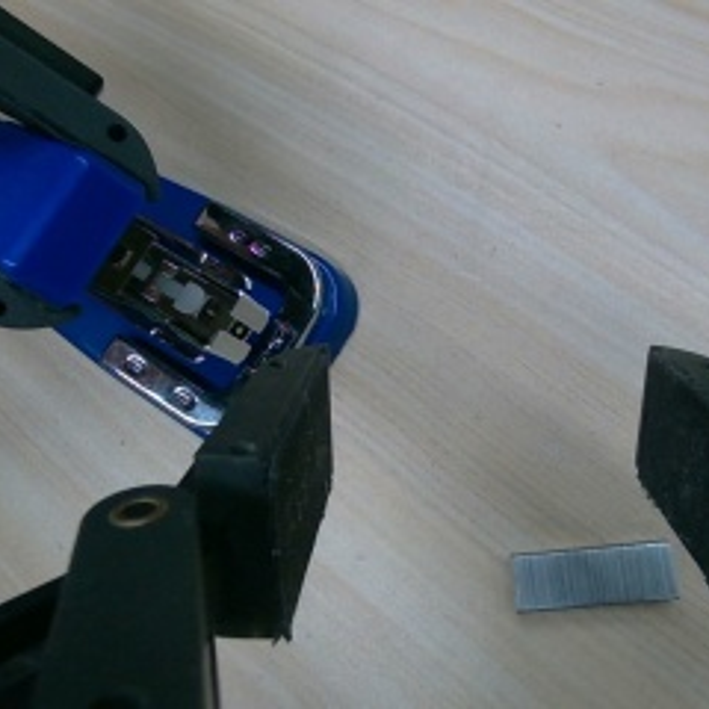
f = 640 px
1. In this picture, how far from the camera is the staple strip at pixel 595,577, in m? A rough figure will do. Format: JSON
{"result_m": 0.14}
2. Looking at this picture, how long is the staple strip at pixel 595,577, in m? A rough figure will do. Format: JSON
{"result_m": 0.04}
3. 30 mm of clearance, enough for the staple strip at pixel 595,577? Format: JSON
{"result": true}
